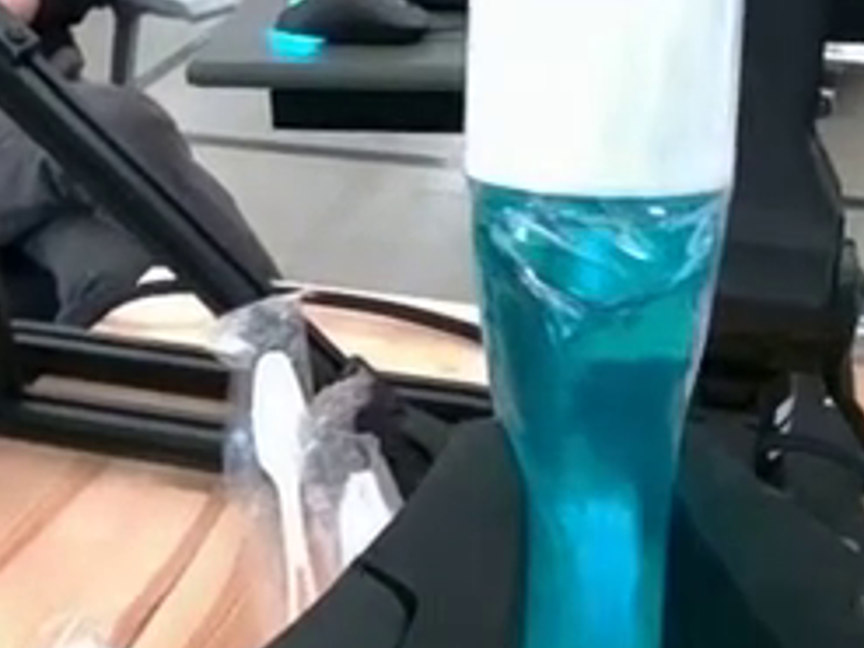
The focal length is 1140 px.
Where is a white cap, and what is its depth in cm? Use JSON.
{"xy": [606, 57], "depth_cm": 8.5}
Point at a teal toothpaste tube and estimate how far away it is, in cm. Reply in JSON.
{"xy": [589, 309], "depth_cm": 8.8}
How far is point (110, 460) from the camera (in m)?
0.551
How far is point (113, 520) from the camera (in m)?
0.512
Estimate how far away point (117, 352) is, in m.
0.597
